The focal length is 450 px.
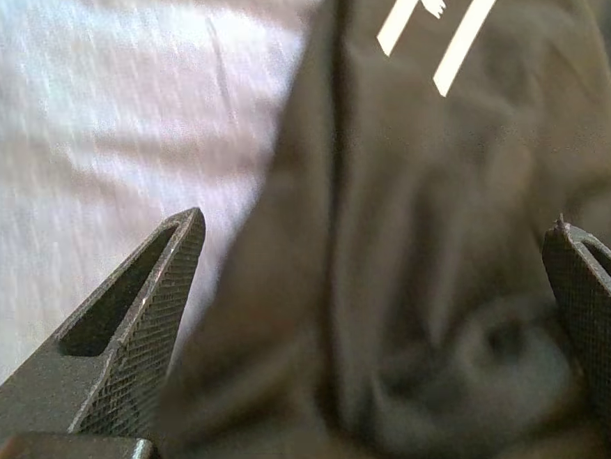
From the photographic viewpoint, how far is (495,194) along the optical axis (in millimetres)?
132

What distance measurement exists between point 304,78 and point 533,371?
13.2 cm

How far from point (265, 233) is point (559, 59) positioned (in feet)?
0.49

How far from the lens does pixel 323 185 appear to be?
0.17 meters

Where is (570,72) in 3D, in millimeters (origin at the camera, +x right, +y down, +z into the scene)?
(116, -69, 191)

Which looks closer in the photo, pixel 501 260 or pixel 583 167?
pixel 501 260

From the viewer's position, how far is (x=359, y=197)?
6.73 inches

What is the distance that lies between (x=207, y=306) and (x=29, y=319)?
0.06m

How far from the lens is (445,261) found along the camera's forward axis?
116 millimetres

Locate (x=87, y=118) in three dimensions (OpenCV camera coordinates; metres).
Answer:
(-0.074, -0.037, 0.159)

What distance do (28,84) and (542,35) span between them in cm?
20.2

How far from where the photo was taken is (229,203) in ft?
0.55

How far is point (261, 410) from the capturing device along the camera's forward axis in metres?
0.11

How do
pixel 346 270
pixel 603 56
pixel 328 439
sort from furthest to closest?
pixel 603 56, pixel 346 270, pixel 328 439

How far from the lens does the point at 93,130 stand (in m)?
0.16

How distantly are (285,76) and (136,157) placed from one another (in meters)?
0.06

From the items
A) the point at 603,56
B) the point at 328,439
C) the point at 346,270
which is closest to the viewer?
the point at 328,439

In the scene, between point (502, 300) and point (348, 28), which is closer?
point (502, 300)

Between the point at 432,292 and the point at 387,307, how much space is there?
13 mm

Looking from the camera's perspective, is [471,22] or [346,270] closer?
[346,270]

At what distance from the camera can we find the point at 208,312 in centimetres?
16.0

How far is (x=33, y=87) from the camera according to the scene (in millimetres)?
157

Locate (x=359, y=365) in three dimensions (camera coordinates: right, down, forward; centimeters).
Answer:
(1.3, 3.3, 10.9)
